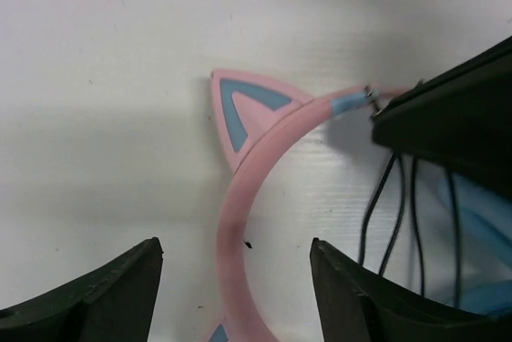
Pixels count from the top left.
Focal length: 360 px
To be level with the pink cat-ear headband near 262,115, the gripper must still advance 64mm.
The side of the gripper that the pink cat-ear headband near 262,115 is on is the right.
